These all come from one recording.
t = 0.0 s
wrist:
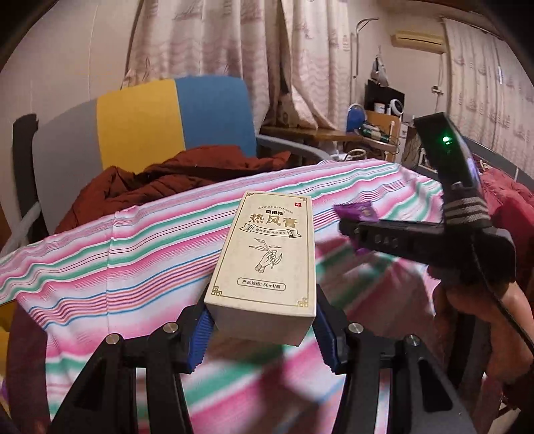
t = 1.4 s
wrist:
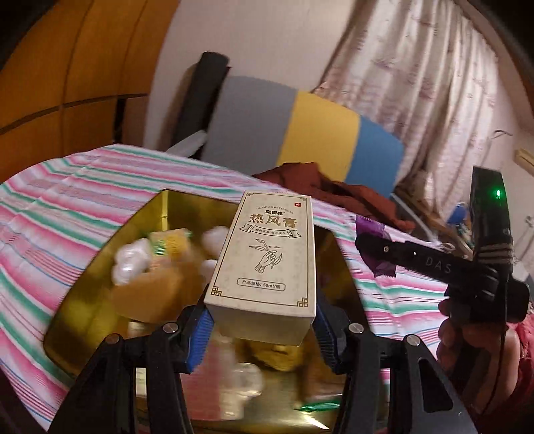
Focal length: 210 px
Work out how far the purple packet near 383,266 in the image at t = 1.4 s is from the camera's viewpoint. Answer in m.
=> roughly 0.16 m
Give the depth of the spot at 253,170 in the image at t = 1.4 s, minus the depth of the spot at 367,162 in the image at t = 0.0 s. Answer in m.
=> 0.39 m
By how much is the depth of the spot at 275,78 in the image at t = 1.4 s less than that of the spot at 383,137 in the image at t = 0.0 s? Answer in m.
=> 0.47 m
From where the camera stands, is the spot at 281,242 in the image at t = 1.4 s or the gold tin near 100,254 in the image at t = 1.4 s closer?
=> the spot at 281,242 in the image at t = 1.4 s
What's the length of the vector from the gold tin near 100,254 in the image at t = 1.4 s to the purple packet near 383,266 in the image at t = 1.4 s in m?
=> roughly 0.27 m
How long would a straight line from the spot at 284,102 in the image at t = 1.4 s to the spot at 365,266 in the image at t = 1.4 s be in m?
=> roughly 0.88 m
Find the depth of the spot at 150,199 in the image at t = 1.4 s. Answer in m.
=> roughly 0.24 m
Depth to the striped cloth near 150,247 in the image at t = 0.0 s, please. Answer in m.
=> roughly 0.23 m
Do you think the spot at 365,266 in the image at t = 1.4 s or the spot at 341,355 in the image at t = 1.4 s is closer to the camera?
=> the spot at 341,355 in the image at t = 1.4 s
